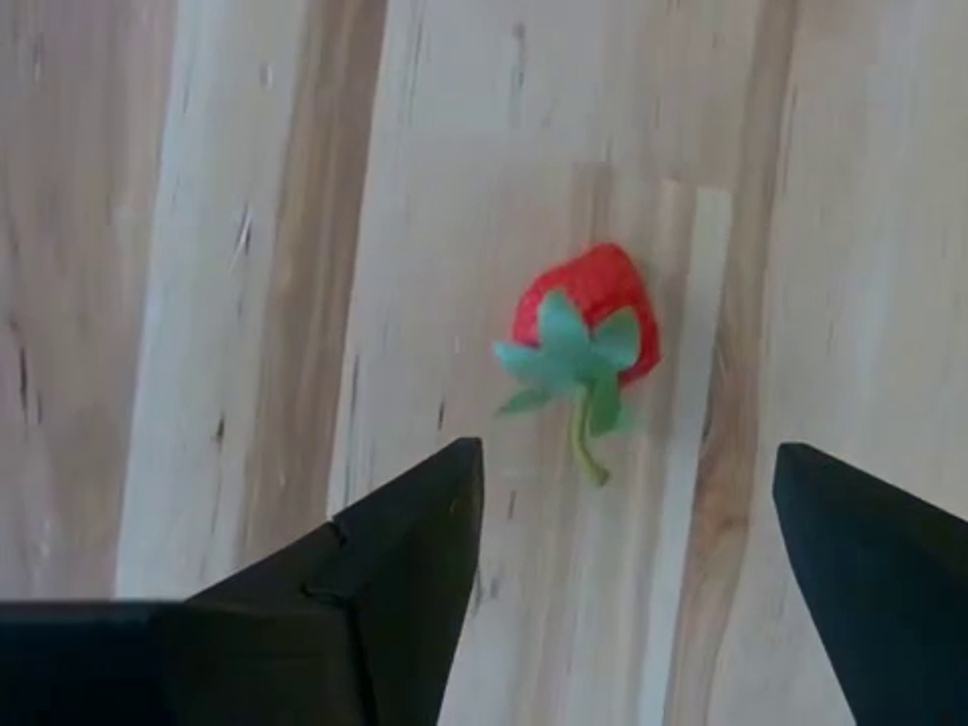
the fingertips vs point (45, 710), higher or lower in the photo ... higher
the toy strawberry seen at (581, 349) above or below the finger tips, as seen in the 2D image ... above
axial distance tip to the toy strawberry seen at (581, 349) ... 2.9 cm
